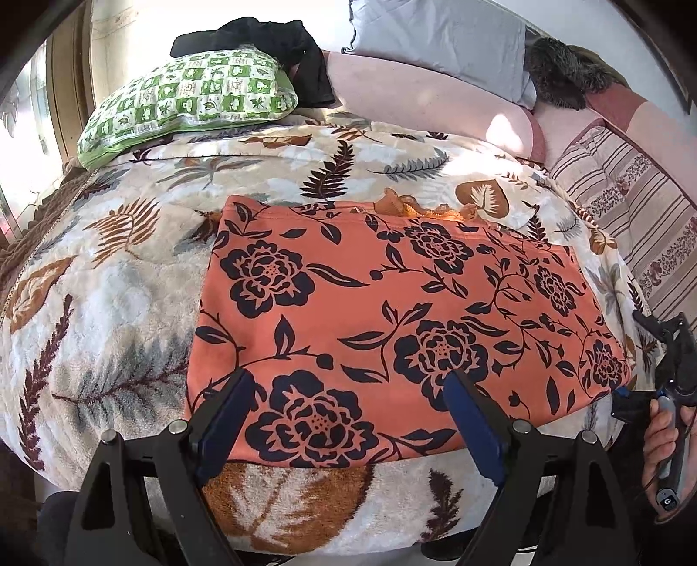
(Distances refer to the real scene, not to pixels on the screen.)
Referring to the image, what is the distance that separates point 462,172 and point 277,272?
0.463 meters

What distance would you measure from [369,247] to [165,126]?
0.495 m

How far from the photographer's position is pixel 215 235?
0.861 ft

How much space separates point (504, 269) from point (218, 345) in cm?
29.0

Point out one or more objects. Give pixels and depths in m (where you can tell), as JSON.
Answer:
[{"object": "leaf-patterned blanket", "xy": [109, 283]}, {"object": "orange flowered cloth", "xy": [392, 312], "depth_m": 0.203}, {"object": "green checked pillow", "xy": [187, 98], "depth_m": 0.327}]

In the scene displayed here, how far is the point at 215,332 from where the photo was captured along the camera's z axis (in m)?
0.169

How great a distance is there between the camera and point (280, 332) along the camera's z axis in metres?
0.181

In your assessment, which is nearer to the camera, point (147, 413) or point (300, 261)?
point (147, 413)

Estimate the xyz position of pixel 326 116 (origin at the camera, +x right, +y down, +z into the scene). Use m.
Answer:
(-0.050, -0.427, 0.513)

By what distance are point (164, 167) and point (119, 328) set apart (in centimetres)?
34.6

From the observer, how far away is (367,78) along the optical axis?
484mm

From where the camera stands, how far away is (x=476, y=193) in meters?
0.431

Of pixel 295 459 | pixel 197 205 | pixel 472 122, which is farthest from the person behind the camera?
pixel 472 122

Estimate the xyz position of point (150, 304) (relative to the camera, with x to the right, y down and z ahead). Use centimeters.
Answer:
(-17.6, 0.5, 19.1)

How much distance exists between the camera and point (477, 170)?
491 millimetres

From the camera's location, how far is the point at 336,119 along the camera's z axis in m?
0.519

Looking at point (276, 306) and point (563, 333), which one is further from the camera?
point (563, 333)

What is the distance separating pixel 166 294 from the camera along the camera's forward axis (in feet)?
0.664
